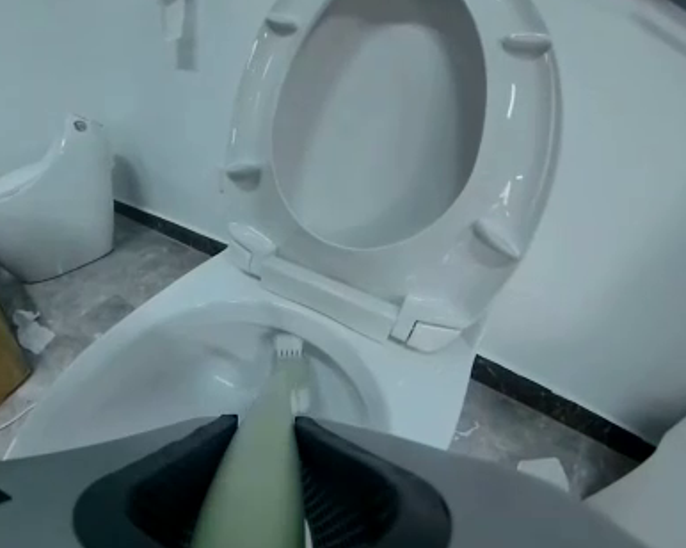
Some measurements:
<question>Pixel x=333, y=386 — depth?</question>
<answer>About 369 mm.</answer>
<question>Do you think pixel x=100, y=351 or pixel x=303, y=212 is closer to the camera?</question>
<answer>Pixel x=100, y=351.</answer>
<question>How much depth separates pixel x=343, y=404 from pixel x=47, y=141?</question>
<answer>About 438 mm.</answer>
<question>Checking: how far is pixel x=343, y=404 from pixel x=100, y=351?</question>
<answer>About 316 mm.</answer>
<question>camera to pixel x=246, y=185 distance pls</question>
<answer>About 324 mm.</answer>
